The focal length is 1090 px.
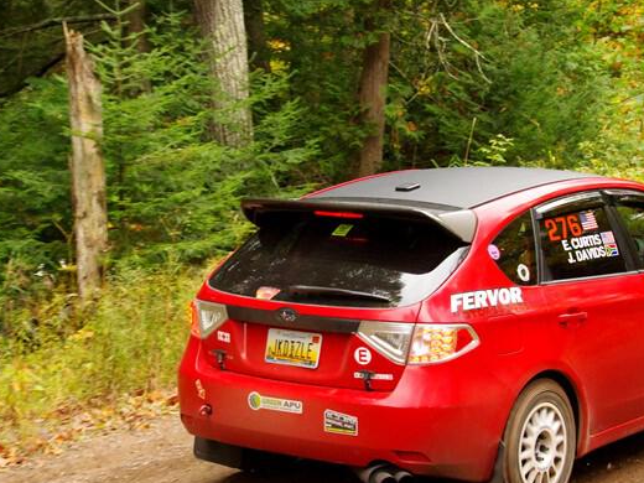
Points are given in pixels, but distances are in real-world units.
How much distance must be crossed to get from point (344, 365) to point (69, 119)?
6.34 meters

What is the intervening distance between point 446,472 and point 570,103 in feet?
43.0

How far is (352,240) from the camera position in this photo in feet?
18.8

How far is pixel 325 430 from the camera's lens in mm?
5406

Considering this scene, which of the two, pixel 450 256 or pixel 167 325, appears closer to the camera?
pixel 450 256

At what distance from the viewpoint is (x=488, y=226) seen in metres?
5.65

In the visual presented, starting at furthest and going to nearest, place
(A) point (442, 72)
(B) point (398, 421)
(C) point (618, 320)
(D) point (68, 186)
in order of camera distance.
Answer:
(A) point (442, 72) > (D) point (68, 186) > (C) point (618, 320) > (B) point (398, 421)

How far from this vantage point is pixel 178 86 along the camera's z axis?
12.3 m

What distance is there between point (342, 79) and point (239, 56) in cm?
345

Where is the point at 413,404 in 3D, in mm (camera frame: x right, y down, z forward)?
(438, 784, 5214)

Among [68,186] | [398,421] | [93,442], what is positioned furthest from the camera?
[68,186]

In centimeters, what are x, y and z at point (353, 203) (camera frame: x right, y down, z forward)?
(17, -20, 574)

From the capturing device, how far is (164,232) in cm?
1141

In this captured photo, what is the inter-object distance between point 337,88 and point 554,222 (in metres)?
10.8

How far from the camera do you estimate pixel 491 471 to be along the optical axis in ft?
17.7

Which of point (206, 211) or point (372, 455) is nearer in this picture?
point (372, 455)

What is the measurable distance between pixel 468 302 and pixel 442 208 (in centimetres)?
55

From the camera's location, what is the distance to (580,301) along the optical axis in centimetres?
595

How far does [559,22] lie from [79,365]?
12.4m

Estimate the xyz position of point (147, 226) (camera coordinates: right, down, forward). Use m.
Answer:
(-1.80, -0.16, 11.35)

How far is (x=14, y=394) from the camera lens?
7.88 meters

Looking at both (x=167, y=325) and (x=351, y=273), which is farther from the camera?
(x=167, y=325)

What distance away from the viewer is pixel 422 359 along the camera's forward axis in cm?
525
